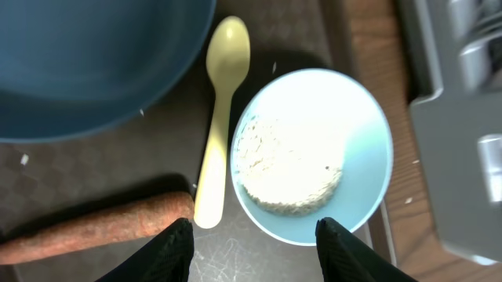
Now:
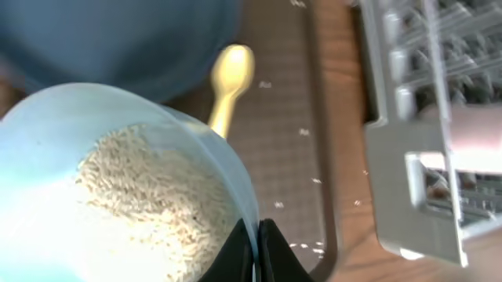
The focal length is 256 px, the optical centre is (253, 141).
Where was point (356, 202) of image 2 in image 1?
[407, 200]
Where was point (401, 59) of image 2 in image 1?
[464, 4]
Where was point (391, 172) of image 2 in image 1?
[455, 160]
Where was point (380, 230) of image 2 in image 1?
[440, 230]
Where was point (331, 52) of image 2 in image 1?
[357, 8]
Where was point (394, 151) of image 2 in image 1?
[458, 133]
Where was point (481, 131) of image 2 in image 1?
out of view
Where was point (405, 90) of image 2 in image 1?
[475, 47]
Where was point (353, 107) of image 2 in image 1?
[392, 79]
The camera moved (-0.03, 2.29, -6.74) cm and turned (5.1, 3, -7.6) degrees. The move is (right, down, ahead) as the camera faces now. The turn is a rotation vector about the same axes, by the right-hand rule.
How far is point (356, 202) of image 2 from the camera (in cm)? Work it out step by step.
Match in image 1: (407, 200)
Lens distortion: small
With the camera's turn undone = (407, 200) rotated by (-5.1, -3, 7.6) degrees = (383, 242)
Shift in y = 242 - 202 = 40 px
Pixels from centre = 242 - 141 = 101 px
Depth = (focal length * move down - pixels from centre * move ahead) / shift = (256 * 2.29 - 101 * (-6.74)) / 40 = (586.24 - (-680.74)) / 40 = 1266.98 / 40 = 31.7 cm
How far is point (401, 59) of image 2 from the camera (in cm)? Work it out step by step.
Match in image 1: (464, 4)
Lens distortion: small
With the camera's turn undone = (464, 4) rotated by (-5.1, -3, 7.6) degrees = (449, 62)
Shift in x = 449 - 401 = 48 px
Pixels from centre = 449 - 253 = 196 px
Depth = (focal length * move right - pixels from centre * move ahead) / shift = (256 * (-0.03) - 196 * (-6.74)) / 48 = (-7.68 - (-1321.04)) / 48 = 1313.36 / 48 = 27.4 cm
